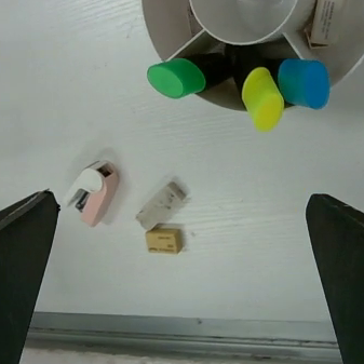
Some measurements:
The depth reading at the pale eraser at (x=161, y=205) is 0.405 m.
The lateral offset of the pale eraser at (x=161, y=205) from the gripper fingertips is 0.017 m to the left.
